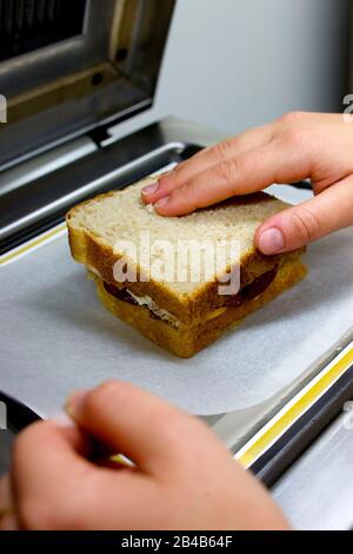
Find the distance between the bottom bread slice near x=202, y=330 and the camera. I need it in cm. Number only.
57
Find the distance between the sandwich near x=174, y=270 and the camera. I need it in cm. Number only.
57
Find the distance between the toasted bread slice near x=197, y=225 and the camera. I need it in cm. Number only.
60
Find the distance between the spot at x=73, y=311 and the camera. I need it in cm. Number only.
59
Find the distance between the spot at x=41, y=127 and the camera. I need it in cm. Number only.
69
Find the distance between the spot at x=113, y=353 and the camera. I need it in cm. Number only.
56
